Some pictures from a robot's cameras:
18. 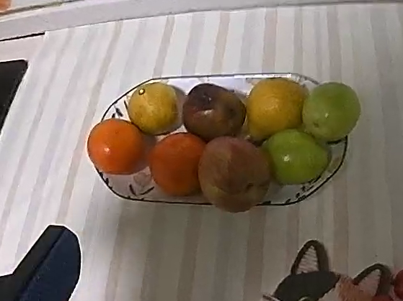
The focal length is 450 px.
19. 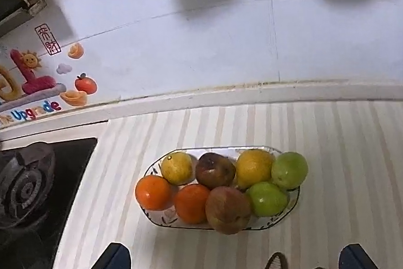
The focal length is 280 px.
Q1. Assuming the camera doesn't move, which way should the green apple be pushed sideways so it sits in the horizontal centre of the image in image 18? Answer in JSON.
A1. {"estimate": "left"}

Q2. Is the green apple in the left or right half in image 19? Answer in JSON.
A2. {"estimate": "right"}

